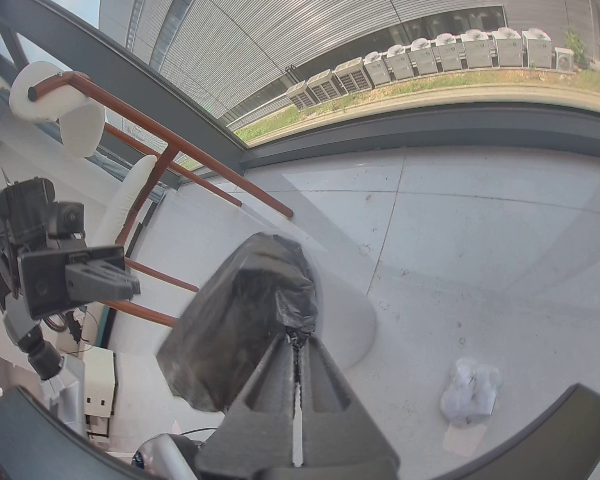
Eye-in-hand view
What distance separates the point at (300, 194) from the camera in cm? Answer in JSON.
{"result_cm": 65.4}
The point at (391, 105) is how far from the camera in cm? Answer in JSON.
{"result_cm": 45.2}
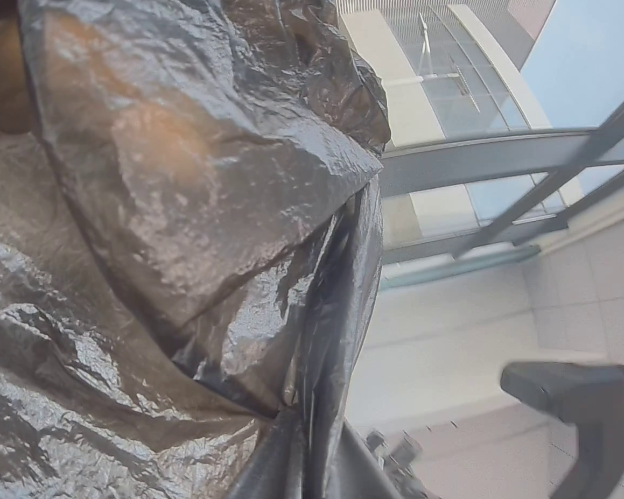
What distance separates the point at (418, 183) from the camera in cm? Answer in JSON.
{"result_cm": 100.7}
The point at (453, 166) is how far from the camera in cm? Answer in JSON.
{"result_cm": 99.3}
